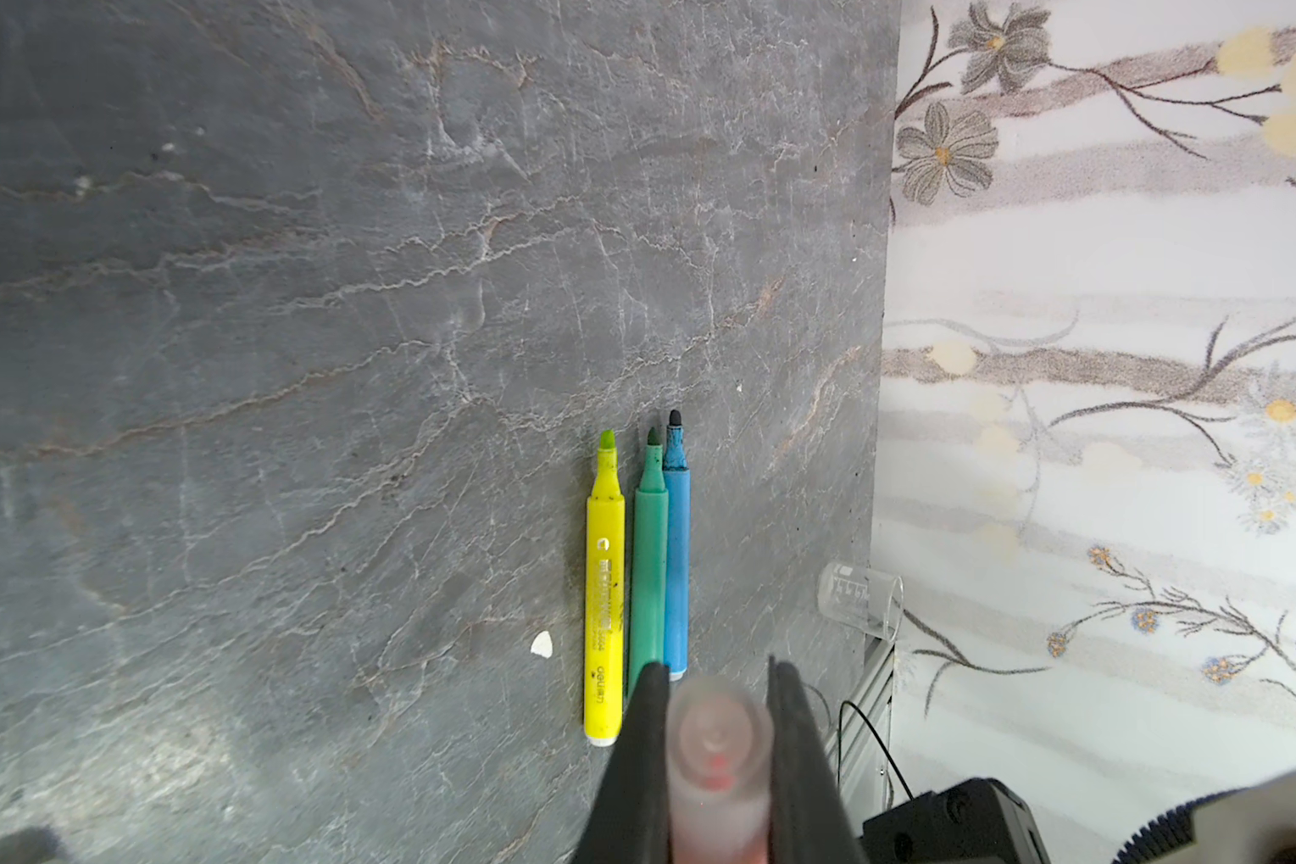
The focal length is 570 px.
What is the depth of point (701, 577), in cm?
31.2
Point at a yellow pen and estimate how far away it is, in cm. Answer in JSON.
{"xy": [603, 510], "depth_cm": 22.5}
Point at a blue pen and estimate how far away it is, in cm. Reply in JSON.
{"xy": [677, 474], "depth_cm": 26.3}
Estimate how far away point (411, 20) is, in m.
0.160
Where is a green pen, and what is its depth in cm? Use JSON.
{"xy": [648, 552], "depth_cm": 25.0}
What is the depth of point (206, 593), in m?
0.131
